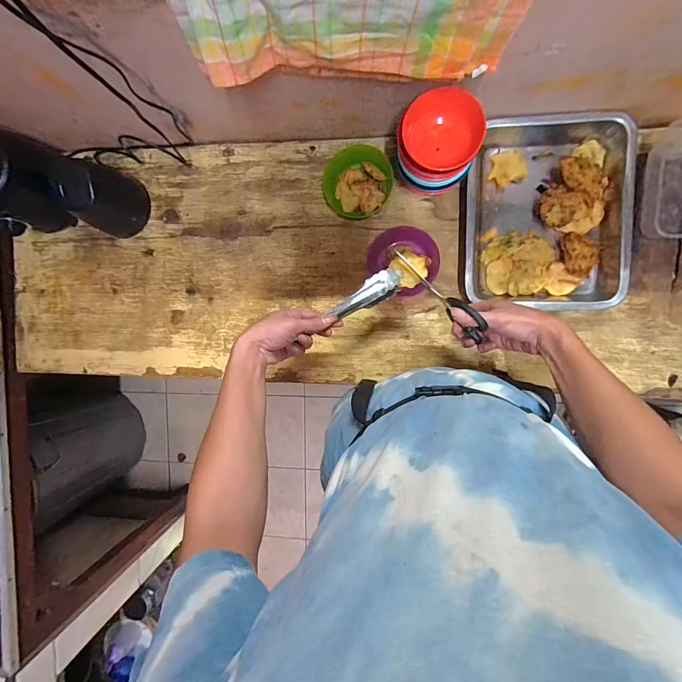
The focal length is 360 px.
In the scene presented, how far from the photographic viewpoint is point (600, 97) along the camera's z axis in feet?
1.762

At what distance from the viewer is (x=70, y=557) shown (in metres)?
1.172

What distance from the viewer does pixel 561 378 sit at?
18.07 inches

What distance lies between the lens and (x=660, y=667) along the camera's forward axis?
150 millimetres

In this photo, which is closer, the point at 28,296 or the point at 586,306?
the point at 586,306

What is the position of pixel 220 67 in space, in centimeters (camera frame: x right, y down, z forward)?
(-13.5, -30.5, 41.3)

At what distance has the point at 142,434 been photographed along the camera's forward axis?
155.3cm

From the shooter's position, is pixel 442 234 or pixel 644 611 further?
pixel 442 234

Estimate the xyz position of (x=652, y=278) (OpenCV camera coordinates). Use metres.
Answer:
(0.512, -0.102, 0.604)

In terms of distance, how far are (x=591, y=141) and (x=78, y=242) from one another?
941 mm

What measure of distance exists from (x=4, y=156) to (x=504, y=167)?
803mm

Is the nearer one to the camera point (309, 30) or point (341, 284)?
point (309, 30)

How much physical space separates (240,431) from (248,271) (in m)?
0.352

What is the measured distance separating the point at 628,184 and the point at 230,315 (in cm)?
69.0

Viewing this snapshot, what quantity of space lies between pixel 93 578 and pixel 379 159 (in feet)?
4.129

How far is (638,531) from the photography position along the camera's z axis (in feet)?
0.750

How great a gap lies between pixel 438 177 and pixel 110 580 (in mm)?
1309

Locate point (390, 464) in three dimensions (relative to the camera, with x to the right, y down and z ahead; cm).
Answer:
(4.1, 10.2, 29.9)

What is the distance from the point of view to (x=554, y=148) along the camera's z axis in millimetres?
621

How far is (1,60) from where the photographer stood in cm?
47.4

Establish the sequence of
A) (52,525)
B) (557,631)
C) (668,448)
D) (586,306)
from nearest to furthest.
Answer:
(557,631) → (668,448) → (586,306) → (52,525)

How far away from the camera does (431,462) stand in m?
0.286

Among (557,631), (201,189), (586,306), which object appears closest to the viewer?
(557,631)
